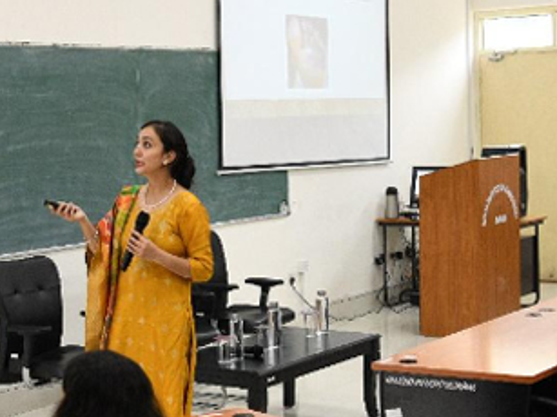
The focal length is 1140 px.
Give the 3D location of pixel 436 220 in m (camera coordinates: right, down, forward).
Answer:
(1.06, 0.08, 7.99)

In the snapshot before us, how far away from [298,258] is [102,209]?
2161 mm

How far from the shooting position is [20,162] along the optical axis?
19.1 feet

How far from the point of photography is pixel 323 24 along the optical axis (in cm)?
827

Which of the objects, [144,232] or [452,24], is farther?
[452,24]

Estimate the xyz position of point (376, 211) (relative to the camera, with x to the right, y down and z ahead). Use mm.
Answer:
(750, 20, 9085)

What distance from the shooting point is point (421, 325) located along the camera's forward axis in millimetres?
8106

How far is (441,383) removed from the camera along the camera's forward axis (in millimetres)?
4114

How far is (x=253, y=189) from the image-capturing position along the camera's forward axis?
7.60 meters

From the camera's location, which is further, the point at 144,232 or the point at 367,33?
the point at 367,33

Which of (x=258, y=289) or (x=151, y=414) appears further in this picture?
(x=258, y=289)

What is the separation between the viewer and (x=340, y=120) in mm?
8551

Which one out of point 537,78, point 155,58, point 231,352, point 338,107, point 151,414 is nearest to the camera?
point 151,414

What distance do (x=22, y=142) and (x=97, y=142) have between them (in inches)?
22.2

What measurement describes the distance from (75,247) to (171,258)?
7.77ft

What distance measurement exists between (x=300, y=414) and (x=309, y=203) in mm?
2463

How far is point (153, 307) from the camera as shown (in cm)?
401

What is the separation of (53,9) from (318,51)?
2.65 m

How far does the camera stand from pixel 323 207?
27.5ft

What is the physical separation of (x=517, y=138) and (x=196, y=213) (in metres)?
6.66

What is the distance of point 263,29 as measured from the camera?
766cm

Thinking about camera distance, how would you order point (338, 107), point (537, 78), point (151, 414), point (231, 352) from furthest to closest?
1. point (537, 78)
2. point (338, 107)
3. point (231, 352)
4. point (151, 414)

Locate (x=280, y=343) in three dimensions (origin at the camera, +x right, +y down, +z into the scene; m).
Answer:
(0.00, 0.67, 5.68)
